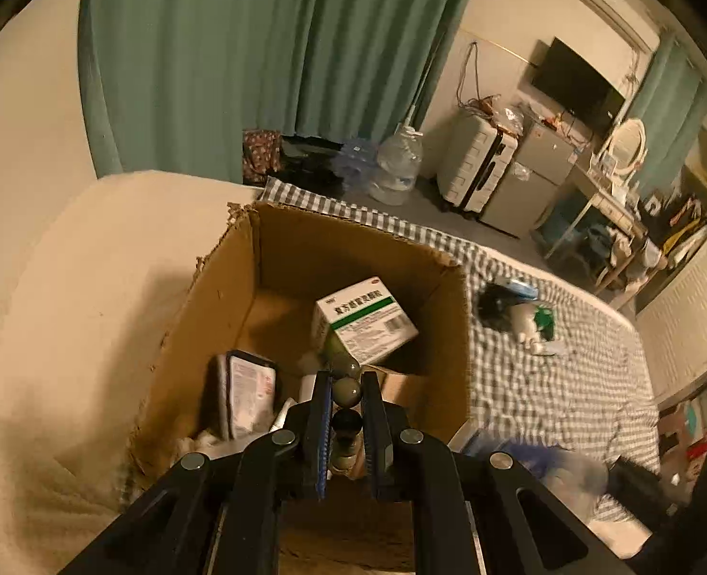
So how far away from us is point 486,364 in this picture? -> Point 486,364 appears at a camera distance of 393 mm.
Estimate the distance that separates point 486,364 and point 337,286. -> The 3D distance between point 486,364 and point 337,286 comes to 249 mm.
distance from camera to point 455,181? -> Seen from the camera, point 455,181 lies at a depth of 1562 mm.
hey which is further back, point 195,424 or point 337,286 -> Of point 195,424 and point 337,286, the one farther from the camera is point 337,286.
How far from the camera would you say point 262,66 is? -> The z-distance from the camera to point 262,66 is 1163 mm.
